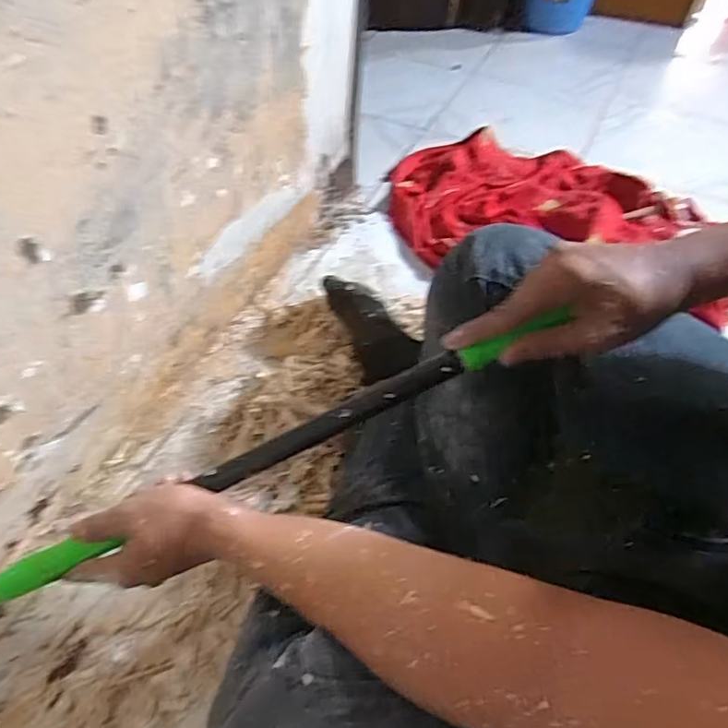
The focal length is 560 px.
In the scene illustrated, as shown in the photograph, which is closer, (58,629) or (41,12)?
(41,12)

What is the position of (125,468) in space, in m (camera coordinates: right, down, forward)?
(-0.283, 0.123, 0.619)

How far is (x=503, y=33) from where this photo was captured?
157.6 centimetres

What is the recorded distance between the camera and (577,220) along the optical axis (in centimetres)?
92.9

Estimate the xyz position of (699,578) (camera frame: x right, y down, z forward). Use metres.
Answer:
(0.221, 0.145, 0.395)

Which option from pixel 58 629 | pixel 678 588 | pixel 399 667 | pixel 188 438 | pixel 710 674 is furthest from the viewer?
pixel 188 438

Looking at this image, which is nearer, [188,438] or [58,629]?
[58,629]

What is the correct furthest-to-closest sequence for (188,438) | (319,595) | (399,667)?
(188,438) → (319,595) → (399,667)

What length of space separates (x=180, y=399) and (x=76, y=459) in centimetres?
15.3

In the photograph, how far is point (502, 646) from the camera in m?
0.293

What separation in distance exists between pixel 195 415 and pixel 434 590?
44.0cm

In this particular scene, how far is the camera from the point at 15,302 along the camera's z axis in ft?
1.411

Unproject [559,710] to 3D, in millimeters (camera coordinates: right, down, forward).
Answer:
(90, 164, 266)

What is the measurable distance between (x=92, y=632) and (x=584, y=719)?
0.444 meters

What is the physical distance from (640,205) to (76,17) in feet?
2.890

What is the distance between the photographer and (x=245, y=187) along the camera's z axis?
0.693 meters

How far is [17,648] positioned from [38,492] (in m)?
0.148

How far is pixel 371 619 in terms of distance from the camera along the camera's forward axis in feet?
1.067

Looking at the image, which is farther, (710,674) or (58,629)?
(58,629)

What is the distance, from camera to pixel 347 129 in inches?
35.80

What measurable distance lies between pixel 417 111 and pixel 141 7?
0.889m

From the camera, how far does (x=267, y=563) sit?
1.224 ft

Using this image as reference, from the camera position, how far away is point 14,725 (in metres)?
0.438
